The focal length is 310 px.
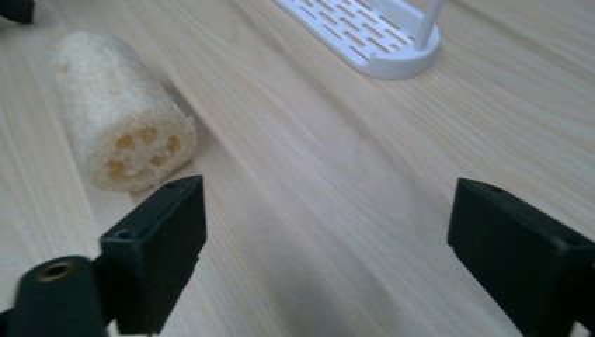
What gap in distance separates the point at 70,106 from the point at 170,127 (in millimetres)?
46

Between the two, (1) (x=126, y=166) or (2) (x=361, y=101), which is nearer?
(1) (x=126, y=166)

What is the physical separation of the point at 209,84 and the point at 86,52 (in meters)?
0.071

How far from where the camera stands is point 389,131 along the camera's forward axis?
0.180m

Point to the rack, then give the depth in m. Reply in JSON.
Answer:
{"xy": [365, 35], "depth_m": 0.226}

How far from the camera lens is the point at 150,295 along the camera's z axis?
6.4 centimetres

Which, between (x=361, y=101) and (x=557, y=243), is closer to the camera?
(x=557, y=243)

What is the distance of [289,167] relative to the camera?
167mm

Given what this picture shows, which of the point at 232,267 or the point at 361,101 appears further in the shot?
the point at 361,101

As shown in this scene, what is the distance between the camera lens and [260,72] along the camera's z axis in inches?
8.19

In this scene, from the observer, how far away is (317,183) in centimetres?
16.2

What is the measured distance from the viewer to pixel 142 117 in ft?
0.413

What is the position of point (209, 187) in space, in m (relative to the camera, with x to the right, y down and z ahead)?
(-0.046, 0.010, 0.161)

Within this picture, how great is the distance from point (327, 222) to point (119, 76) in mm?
119

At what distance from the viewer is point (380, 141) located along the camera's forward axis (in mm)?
176

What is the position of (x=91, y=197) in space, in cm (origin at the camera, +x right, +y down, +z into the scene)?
(-10.7, 1.5, 15.9)

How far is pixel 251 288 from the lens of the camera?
0.440 ft

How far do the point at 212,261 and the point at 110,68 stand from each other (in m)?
0.103
